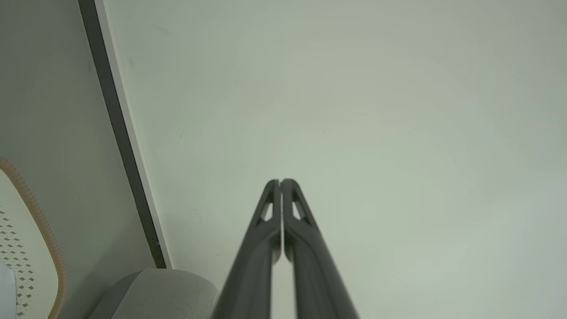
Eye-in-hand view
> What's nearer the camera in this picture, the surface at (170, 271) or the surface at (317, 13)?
surface at (317, 13)
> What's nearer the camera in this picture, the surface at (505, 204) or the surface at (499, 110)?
surface at (499, 110)
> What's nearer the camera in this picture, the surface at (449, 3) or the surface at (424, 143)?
surface at (449, 3)
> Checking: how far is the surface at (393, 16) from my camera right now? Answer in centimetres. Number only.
59.4
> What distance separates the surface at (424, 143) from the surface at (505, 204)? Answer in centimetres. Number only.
37.4
